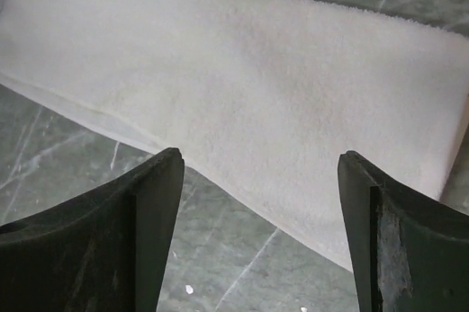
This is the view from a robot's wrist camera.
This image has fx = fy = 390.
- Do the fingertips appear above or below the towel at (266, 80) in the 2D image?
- Below
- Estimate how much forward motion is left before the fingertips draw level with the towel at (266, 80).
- Approx. 13.0 centimeters
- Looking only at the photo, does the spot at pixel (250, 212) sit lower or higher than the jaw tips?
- Lower
